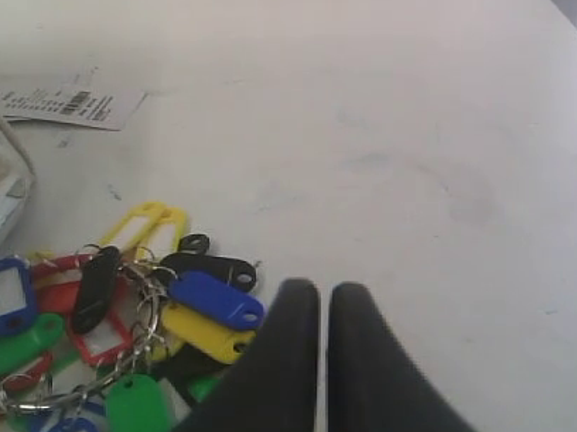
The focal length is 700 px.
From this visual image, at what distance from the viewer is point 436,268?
362 millimetres

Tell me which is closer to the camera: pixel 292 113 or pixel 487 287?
pixel 487 287

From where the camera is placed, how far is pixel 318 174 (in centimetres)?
42.7

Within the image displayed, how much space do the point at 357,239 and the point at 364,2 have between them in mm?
310

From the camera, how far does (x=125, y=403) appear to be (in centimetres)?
29.7

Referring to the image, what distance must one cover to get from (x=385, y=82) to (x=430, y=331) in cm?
22.9

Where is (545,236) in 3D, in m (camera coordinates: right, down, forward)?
(0.139, 0.011, 0.374)

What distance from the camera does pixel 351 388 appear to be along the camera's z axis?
0.284 ft

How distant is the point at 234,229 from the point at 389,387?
0.311m

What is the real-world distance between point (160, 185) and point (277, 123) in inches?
3.67

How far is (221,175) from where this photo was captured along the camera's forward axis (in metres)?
0.431

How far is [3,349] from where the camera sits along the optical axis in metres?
0.321

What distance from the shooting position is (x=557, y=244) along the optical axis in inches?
14.53

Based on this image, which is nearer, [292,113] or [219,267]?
[219,267]

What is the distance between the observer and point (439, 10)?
59.1cm

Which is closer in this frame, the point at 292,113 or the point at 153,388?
the point at 153,388

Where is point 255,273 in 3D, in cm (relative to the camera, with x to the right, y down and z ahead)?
(-1.6, 2.8, 35.2)

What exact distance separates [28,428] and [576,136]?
1.146 ft

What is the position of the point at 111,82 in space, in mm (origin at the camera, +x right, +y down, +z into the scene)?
(-133, -101, 525)

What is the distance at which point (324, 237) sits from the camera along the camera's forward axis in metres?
0.384

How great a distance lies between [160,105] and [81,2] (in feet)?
0.695
